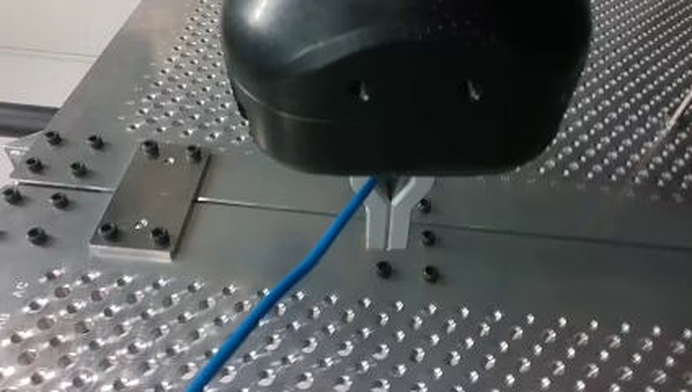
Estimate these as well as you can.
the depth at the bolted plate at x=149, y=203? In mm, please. Around 325 millimeters.
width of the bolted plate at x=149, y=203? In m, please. Around 0.054 meters.
